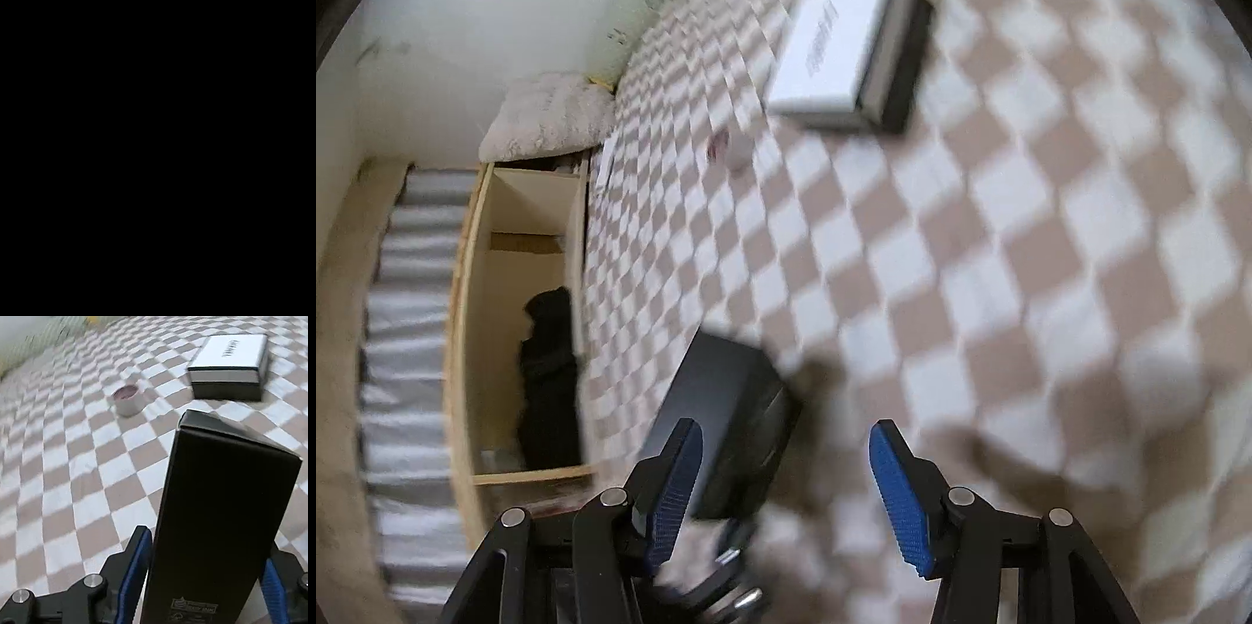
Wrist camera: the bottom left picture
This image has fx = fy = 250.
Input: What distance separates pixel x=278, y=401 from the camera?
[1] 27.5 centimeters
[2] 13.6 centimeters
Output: 1
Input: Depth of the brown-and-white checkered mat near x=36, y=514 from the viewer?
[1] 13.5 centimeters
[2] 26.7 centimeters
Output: 2
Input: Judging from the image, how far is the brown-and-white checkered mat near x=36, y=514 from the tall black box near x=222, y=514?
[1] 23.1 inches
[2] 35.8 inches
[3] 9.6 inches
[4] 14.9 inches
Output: 3
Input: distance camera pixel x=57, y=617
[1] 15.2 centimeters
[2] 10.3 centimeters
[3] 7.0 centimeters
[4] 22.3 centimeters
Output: 3
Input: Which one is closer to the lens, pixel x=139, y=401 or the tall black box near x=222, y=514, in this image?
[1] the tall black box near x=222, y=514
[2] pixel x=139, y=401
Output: 1
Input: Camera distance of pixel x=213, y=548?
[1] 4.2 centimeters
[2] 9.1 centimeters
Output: 2
